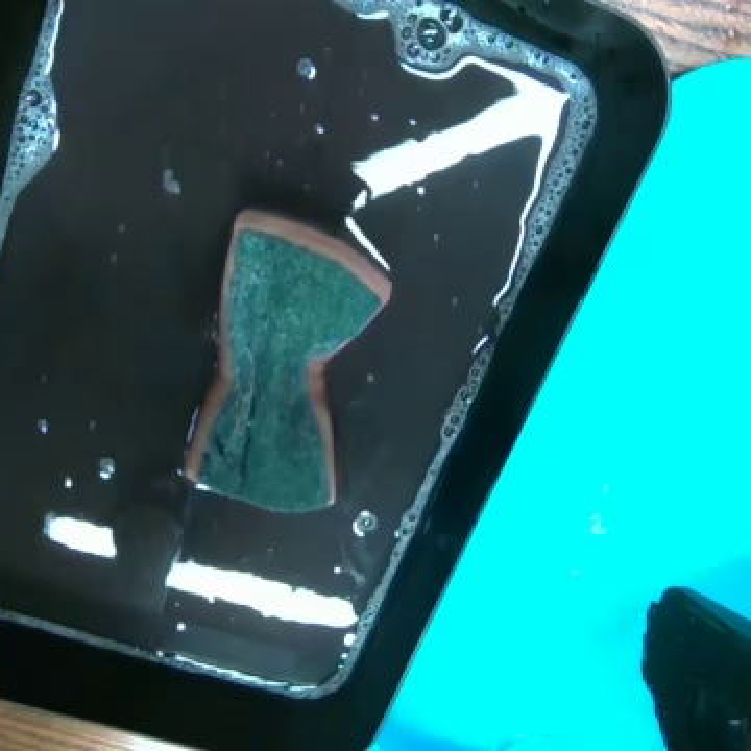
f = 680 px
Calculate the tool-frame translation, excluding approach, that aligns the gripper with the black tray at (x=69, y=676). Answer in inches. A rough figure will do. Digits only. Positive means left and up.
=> [4, -5]
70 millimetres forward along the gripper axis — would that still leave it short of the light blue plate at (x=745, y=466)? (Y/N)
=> Y
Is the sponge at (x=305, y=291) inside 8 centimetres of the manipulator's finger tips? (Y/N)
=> N
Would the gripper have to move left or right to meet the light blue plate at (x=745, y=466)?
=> right
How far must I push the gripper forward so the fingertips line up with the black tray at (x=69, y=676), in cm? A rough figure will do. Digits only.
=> 10
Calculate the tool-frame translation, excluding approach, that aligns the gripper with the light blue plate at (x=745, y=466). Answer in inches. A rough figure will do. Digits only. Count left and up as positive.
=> [-7, -3]
